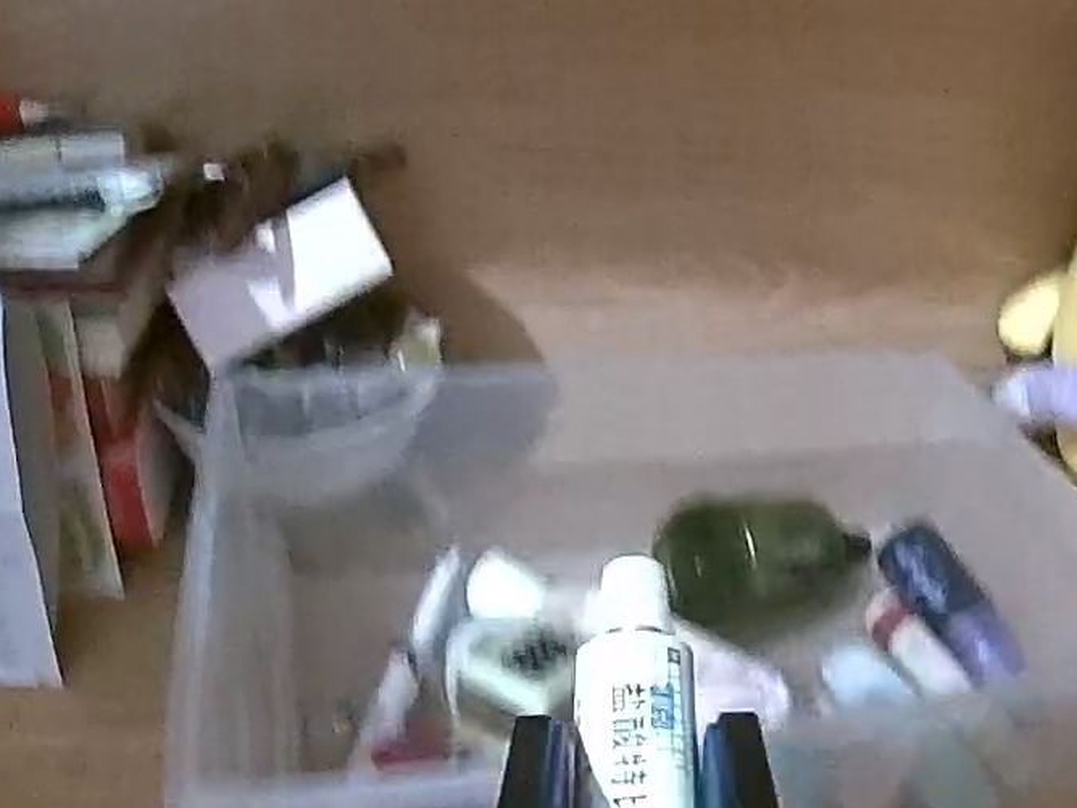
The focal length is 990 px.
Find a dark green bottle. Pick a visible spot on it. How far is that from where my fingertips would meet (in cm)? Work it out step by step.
Where the fingertips would meet: pixel (638, 754), depth ≈ 13.1 cm
Dark green bottle: pixel (753, 565), depth ≈ 29.1 cm
Forward = object depth − fingertip depth = 29.1 − 13.1 = 16.0 cm
Right of the fingertips ≈ 3.4 cm
Down from the fingertips ≈ -1.4 cm
Straight-line distance = √(forward² + right² + down²) = √(16.0² + 3.4² + (-1.4)²) = 16.4 cm
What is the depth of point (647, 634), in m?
0.130
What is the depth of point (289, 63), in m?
0.332
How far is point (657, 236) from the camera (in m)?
0.413
